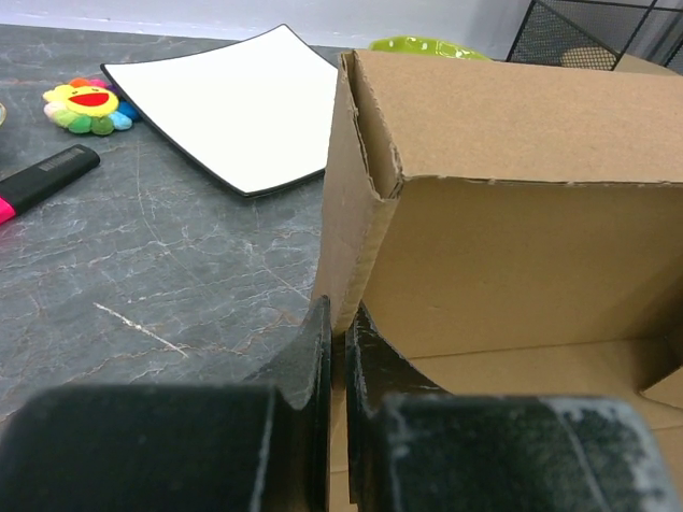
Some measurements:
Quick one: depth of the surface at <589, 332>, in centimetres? 25.8 centimetres
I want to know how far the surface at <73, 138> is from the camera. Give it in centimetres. 34.1 centimetres
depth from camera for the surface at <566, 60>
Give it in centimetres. 48.3 centimetres
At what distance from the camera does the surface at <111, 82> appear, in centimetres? 36.7 centimetres
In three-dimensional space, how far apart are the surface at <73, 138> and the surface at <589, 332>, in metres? 0.407 metres
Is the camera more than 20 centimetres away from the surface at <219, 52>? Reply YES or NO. YES
